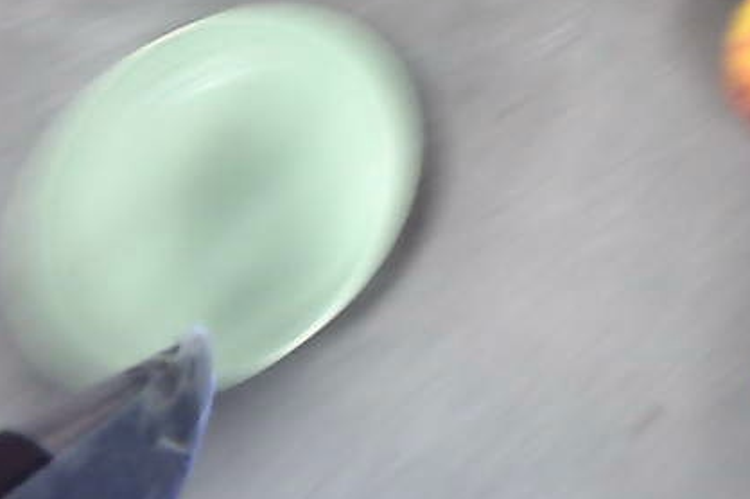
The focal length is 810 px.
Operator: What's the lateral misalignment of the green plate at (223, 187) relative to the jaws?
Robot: 145mm left
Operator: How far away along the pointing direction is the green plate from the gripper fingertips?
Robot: ~294mm
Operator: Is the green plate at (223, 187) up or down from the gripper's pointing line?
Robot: down
